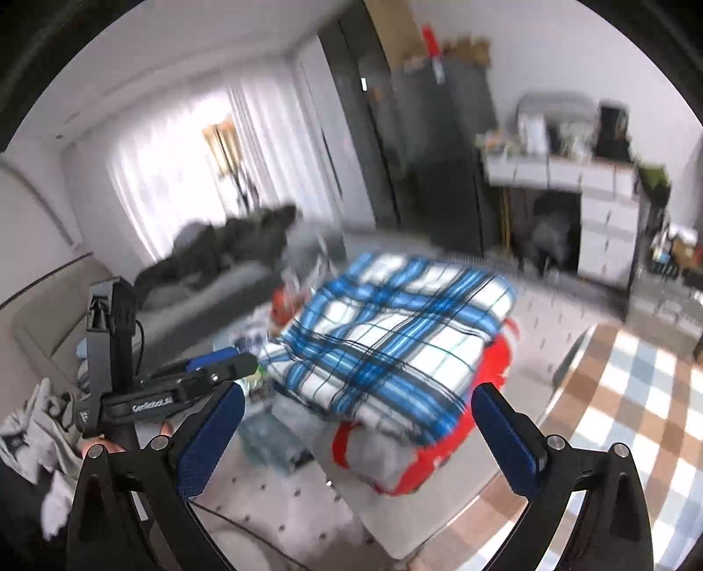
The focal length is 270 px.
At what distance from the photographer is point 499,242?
1642mm

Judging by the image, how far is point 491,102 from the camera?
130.0 centimetres

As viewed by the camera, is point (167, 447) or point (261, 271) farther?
point (261, 271)

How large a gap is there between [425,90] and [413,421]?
177.9 cm

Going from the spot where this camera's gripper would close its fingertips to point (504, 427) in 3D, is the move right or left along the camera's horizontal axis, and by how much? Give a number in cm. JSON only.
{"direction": "right", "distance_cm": 5.4}

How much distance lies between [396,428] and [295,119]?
288.7 centimetres

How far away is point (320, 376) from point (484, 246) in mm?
1668

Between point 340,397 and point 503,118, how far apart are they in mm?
2020

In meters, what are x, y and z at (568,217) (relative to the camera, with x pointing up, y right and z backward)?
(0.493, 1.213, -1.162)

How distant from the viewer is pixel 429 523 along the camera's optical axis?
236 millimetres

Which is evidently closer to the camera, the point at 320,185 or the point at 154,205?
the point at 154,205

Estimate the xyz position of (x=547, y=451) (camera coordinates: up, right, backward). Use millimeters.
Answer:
(-50, 63, -64)

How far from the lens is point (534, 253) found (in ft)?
4.63

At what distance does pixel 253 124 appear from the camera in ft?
6.64

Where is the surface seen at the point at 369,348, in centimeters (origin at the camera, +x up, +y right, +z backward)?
(-4.2, 1.0, -24.5)

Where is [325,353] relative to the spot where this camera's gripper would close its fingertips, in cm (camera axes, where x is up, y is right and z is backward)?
(-1.6, -3.5, -14.5)

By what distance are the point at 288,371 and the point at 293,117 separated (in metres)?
2.78

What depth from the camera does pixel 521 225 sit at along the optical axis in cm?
142.2

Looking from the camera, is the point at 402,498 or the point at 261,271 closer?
the point at 402,498

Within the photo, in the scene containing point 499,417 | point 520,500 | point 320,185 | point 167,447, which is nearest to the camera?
point 167,447

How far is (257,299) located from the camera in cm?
122.7

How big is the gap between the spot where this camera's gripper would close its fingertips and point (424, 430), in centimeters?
8.9

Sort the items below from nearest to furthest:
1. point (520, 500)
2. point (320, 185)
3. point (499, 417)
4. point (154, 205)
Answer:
point (499, 417)
point (520, 500)
point (154, 205)
point (320, 185)

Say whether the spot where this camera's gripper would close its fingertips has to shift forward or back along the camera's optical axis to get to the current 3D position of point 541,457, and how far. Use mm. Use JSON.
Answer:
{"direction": "back", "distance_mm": 68}

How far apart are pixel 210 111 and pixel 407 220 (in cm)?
212.6

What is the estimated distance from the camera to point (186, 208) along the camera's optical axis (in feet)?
6.51

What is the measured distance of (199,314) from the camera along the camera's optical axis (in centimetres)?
109.4
